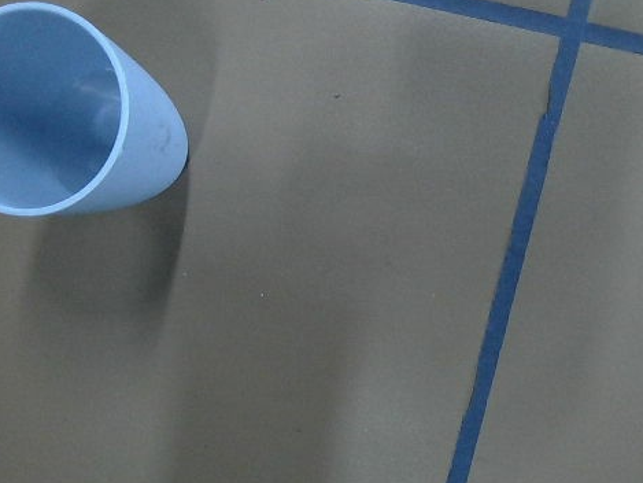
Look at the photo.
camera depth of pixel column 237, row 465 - 338 millimetres
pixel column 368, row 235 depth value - 330 millimetres
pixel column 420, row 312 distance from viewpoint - 327 millimetres
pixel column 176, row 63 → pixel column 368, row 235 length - 137 millimetres
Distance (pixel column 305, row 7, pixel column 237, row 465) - 244 millimetres
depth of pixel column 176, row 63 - 341 millimetres
